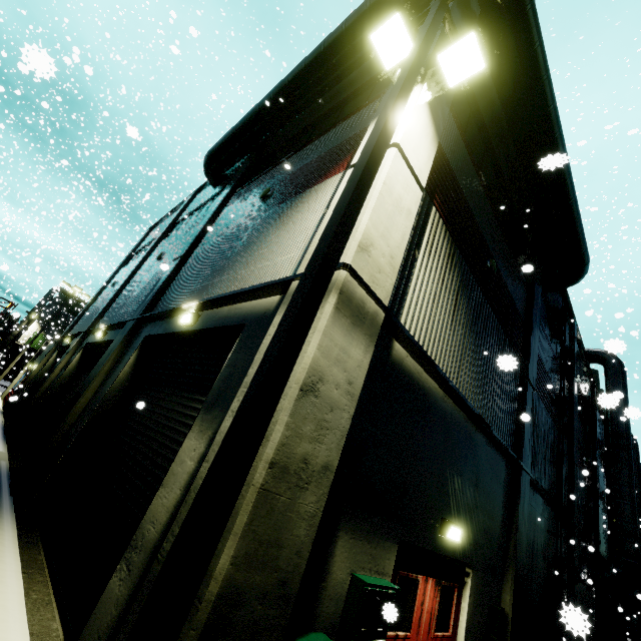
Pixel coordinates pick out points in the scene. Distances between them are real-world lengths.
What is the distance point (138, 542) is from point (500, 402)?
26.3 ft

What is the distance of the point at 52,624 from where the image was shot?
4.22 m

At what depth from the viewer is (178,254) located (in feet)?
36.2

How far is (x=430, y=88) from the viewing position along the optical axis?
234 inches

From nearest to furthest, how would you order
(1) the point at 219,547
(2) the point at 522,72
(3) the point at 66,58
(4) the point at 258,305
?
(1) the point at 219,547
(4) the point at 258,305
(3) the point at 66,58
(2) the point at 522,72

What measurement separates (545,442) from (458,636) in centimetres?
785

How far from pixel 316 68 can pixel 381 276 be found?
9116 mm

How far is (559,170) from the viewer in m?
9.96

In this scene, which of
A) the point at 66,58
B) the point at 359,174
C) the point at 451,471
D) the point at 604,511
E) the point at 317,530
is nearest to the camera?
the point at 359,174

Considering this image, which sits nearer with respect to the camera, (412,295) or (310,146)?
(412,295)

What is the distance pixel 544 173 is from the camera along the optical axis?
1013cm

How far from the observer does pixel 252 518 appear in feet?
8.87

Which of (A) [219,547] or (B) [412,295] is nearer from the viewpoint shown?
(A) [219,547]

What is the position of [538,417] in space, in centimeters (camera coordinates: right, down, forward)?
(738, 327, 1085)

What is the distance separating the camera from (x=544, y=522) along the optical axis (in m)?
10.4

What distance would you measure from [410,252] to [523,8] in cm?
713

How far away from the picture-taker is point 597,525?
18.0m

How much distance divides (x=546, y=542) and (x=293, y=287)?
40.7 ft

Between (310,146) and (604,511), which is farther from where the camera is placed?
(604,511)

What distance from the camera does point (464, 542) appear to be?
6.06 metres

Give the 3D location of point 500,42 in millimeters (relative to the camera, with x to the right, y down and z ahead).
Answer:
(4477, -6921, 7980)

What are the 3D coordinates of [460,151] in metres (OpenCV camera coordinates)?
(3.23, -3.90, 7.41)

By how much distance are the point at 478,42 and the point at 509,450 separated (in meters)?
8.20
